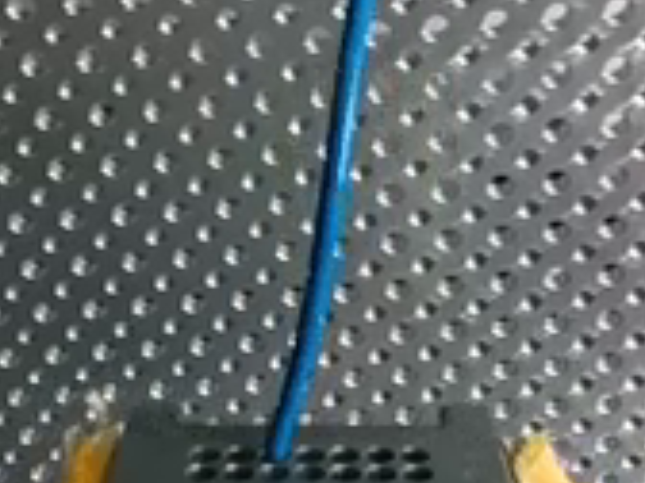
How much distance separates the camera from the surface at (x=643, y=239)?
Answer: 0.431m.
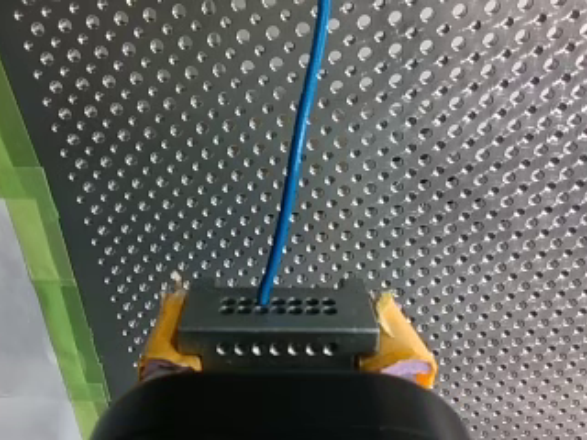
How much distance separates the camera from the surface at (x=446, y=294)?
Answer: 0.470m.
